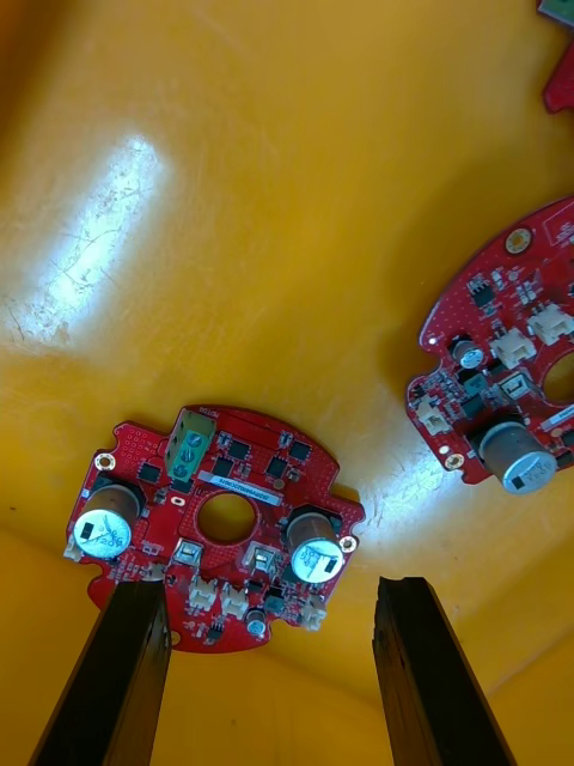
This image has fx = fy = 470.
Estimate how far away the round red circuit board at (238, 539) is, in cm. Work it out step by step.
True span ≈ 9.3 cm
Opposite edges: (88, 470), (336, 584)
Span in the image = √((336 - 88)² + (584 - 470)²) = 273 px
Depth = focal length · true span / span in the image = 470 · 9.3 / 273 = 16.0 cm
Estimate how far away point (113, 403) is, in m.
0.143
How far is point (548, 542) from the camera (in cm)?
17.1
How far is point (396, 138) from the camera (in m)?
0.117
